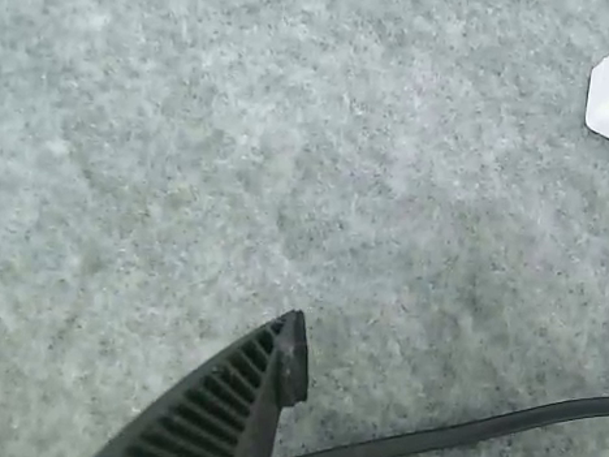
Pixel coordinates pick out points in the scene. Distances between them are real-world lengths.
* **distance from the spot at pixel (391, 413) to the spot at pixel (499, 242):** 0.06 meters
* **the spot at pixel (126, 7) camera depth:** 0.18 meters
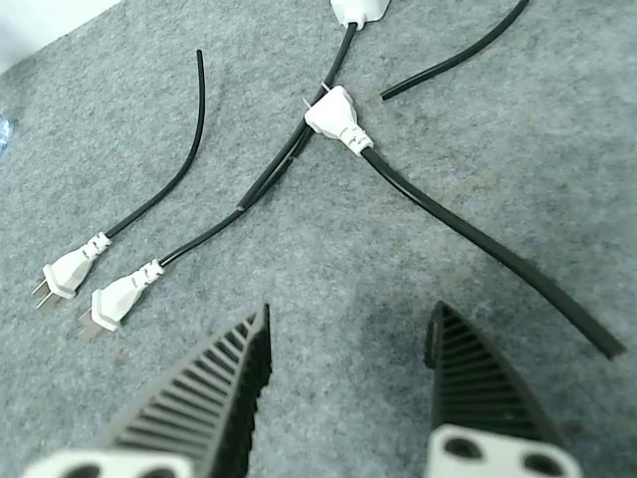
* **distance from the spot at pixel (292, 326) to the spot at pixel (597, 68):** 0.17 meters
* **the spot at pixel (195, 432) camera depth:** 0.08 meters
